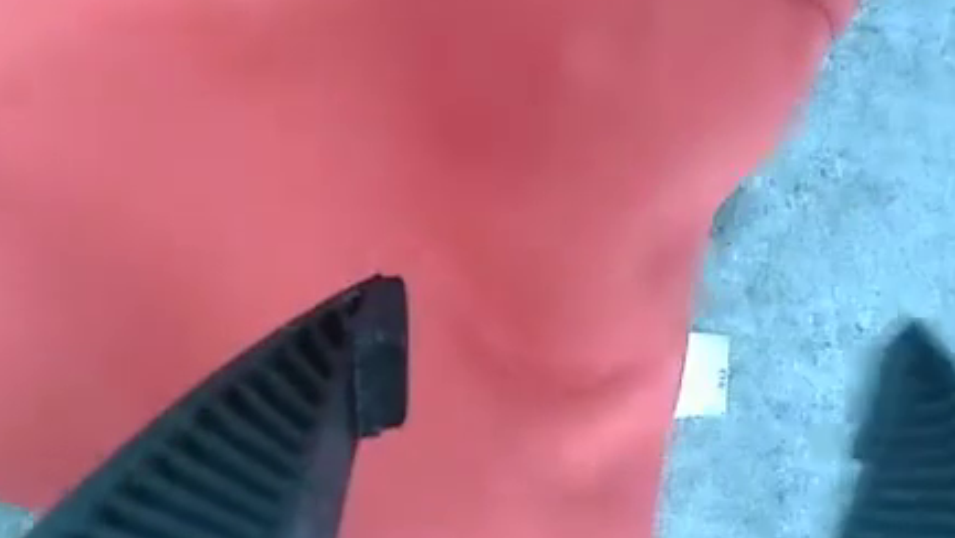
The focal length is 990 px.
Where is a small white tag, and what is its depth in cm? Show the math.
Position in the image: (709, 351)
Opposite edges: (700, 415), (706, 333)
Apparent size = sqrt((706 - 700)^2 + (415 - 333)^2) = 82 px
Physical size ≈ 2.0 cm
Depth = focal length * physical size / apparent size = 990 * 2.0 / 82 = 24.1 cm
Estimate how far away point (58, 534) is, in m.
0.08
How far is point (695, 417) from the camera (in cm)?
22.6
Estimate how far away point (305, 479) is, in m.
0.10
